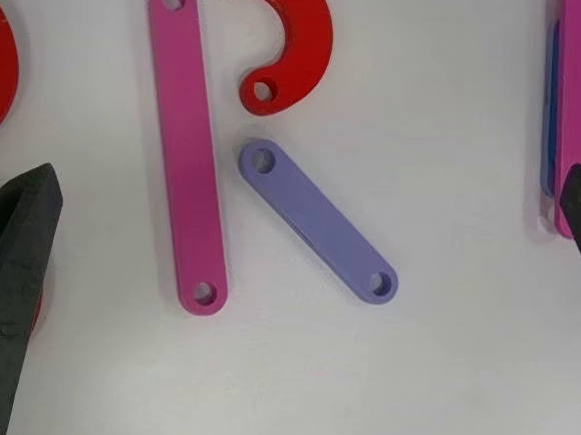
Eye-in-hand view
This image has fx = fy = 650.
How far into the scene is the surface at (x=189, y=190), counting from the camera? It's about 24.4 centimetres away.
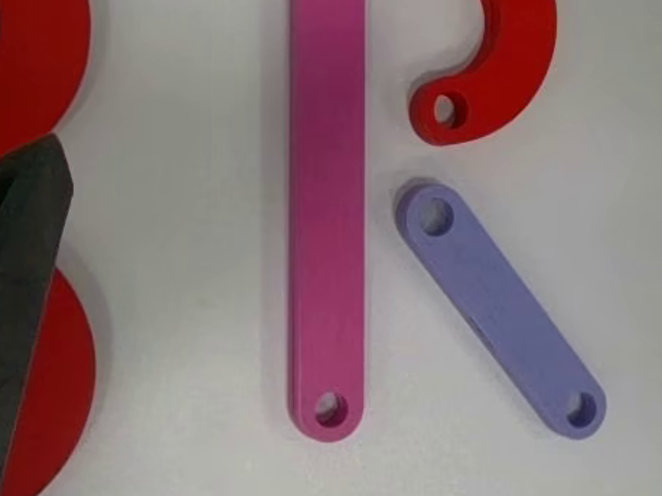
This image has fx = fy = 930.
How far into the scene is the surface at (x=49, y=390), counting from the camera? It's about 21.6 centimetres away.
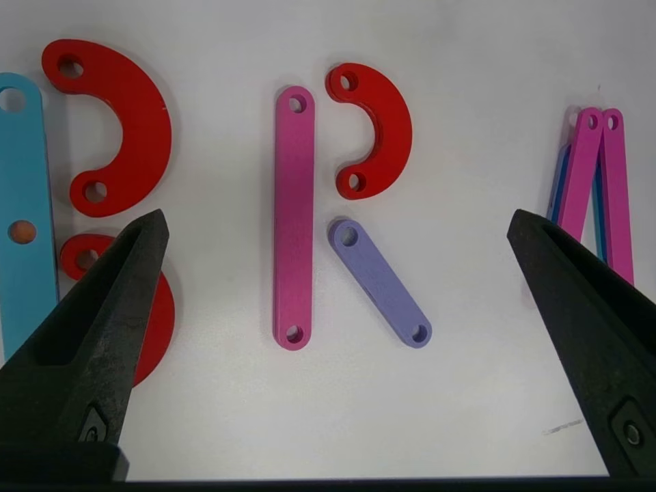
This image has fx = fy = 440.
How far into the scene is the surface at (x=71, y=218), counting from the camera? It's about 18.2 centimetres away.
